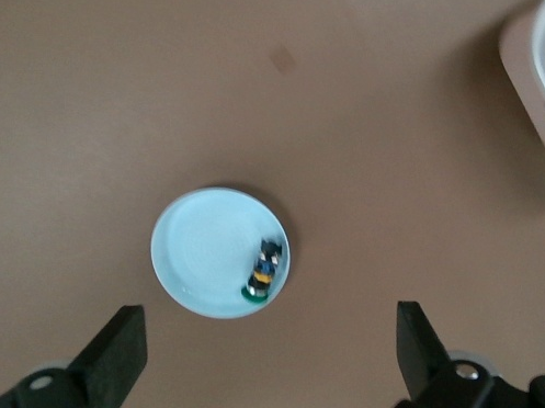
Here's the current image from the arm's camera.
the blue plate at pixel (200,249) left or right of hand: Left.
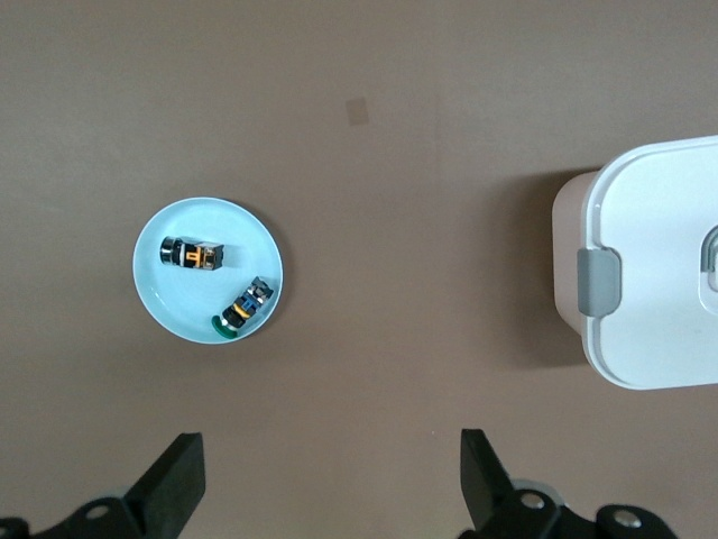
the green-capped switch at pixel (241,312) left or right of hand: Left.
